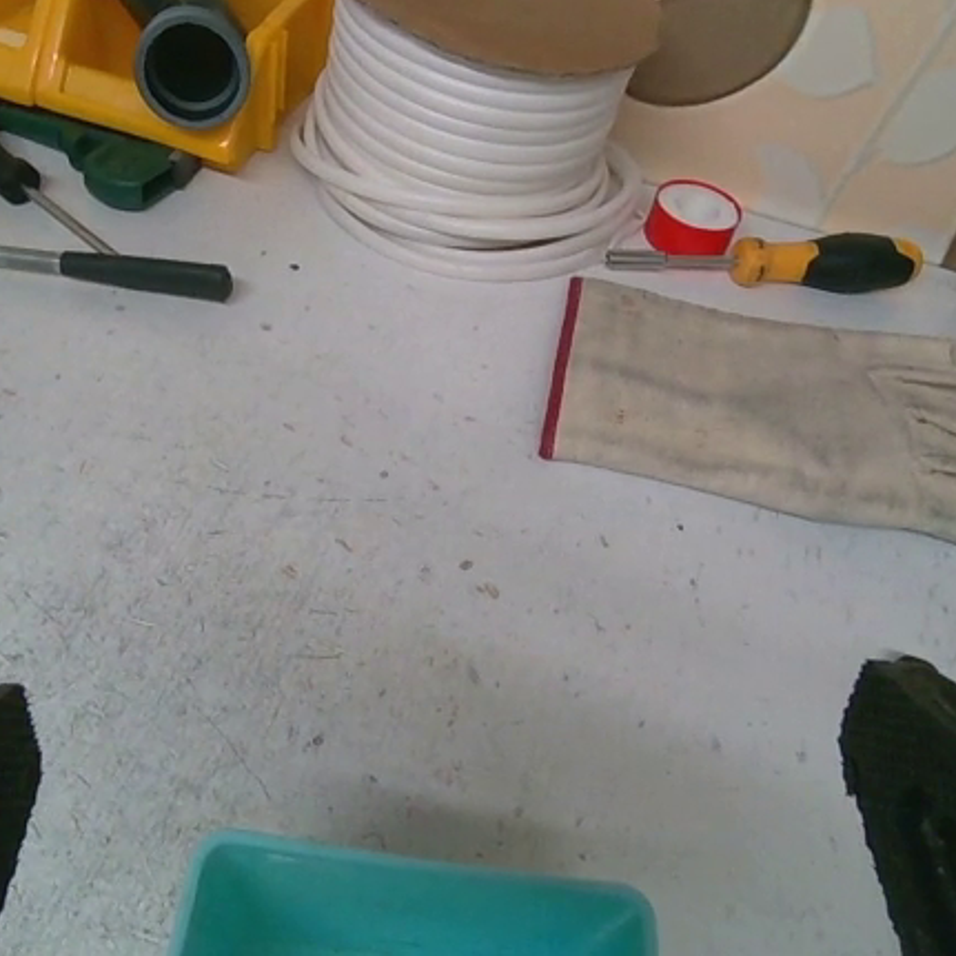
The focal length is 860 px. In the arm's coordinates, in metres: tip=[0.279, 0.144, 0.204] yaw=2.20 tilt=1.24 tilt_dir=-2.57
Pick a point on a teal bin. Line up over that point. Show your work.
Teal bin: at (262, 895)
Spot straight below the gripper: below the image
Error right in the image: about -0.022 m
Error up in the image: about 0.019 m
Image right, in the arm's axes = (cos(yaw), sin(yaw)) = (cos(2.20), sin(2.20)) = (-0.589, 0.808)
Image up, in the arm's axes = (-sin(yaw), cos(yaw)) = (-0.808, -0.589)
Move = error right * image right + error up * image up = -0.022 * (-0.589, 0.808) + 0.019 * (-0.808, -0.589) = (-0.002, -0.029) m
Goal = tip + move = (0.279, 0.144) + (-0.002, -0.029) = (0.277, 0.115) m
Distance to move = sqrt((-0.002)^2 + (-0.029)^2) = 0.029 m
Lined up before the move (within 0.02 m)? 0.029 >= 0.02, so no
